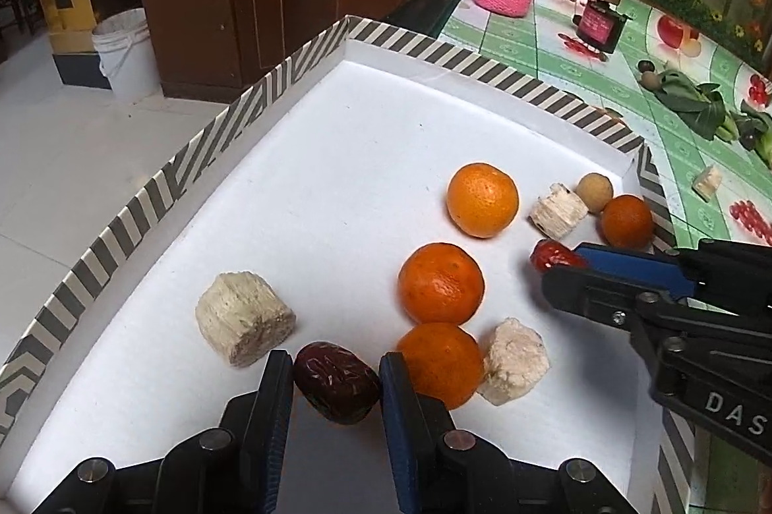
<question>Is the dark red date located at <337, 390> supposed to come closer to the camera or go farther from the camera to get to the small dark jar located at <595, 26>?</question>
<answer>farther</answer>
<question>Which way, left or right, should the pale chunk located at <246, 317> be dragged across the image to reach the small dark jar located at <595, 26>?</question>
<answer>right</answer>
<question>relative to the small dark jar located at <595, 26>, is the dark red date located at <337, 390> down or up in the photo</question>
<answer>down</answer>
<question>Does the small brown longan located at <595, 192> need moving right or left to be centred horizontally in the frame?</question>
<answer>left</answer>
